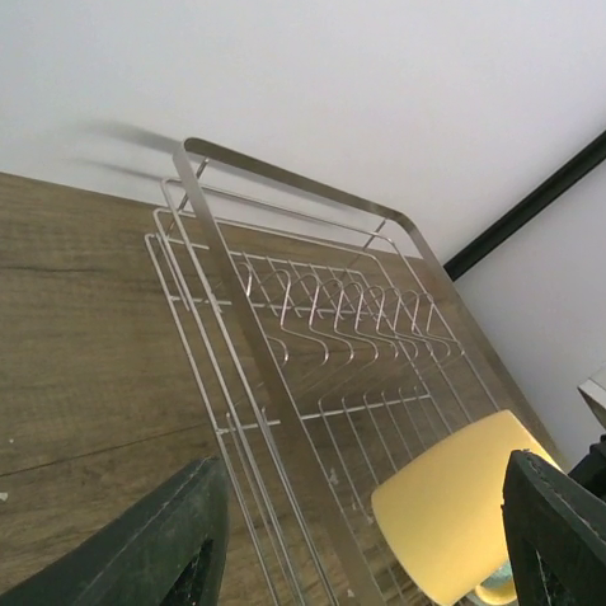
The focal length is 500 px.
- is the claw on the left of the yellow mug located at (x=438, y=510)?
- Yep
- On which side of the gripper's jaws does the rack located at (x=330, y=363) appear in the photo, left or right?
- Left
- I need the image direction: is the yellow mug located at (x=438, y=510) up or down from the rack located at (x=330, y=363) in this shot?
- Down
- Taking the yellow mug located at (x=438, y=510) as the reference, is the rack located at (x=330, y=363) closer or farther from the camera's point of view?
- Farther
